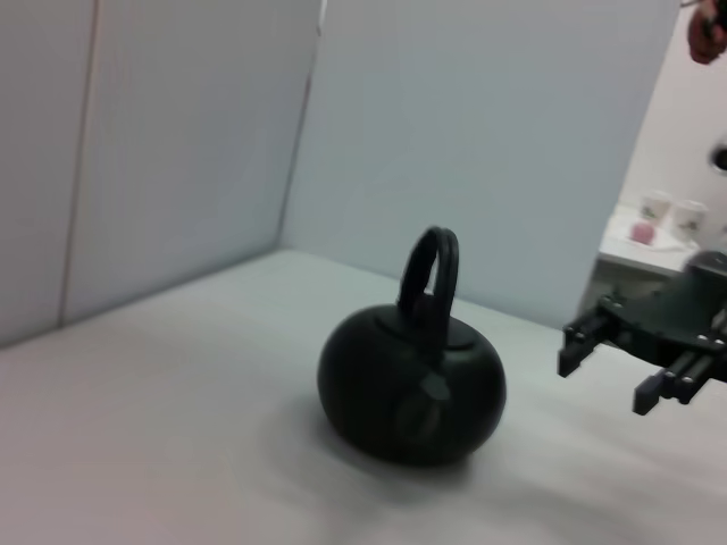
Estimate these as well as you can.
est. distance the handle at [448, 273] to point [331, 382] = 0.11 m.
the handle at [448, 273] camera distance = 0.42 m.
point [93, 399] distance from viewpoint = 0.47 m.
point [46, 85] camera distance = 0.47 m.
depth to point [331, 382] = 0.46 m.
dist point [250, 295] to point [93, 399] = 0.28 m.
